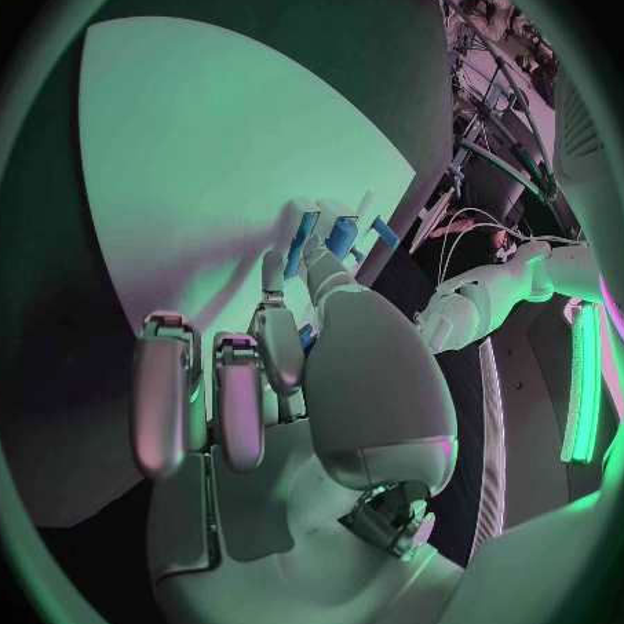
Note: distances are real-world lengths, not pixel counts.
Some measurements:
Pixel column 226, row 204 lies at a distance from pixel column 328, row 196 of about 3.4 in.
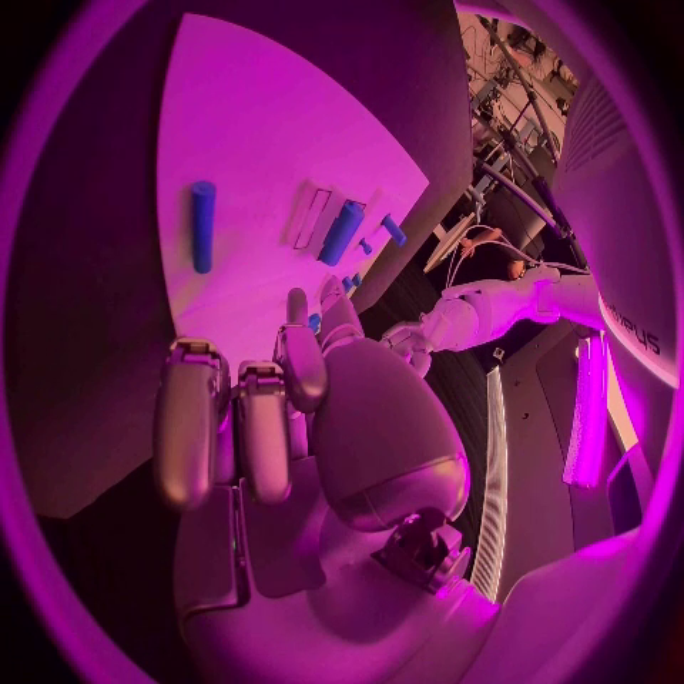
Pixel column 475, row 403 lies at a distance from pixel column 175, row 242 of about 116.3 in.
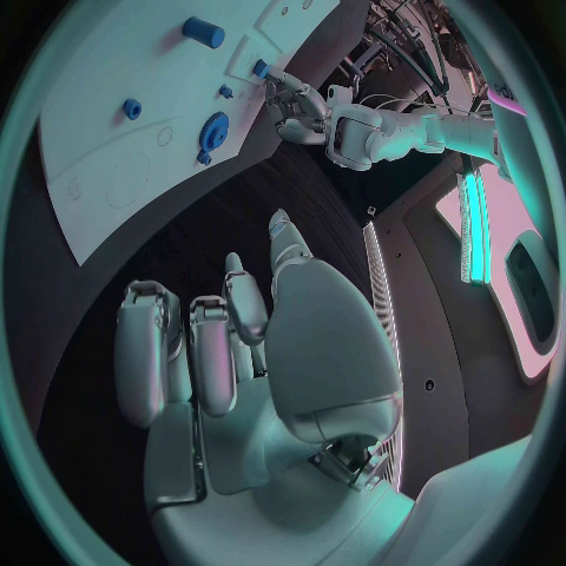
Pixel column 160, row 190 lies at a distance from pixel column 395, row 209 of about 146.7 in.
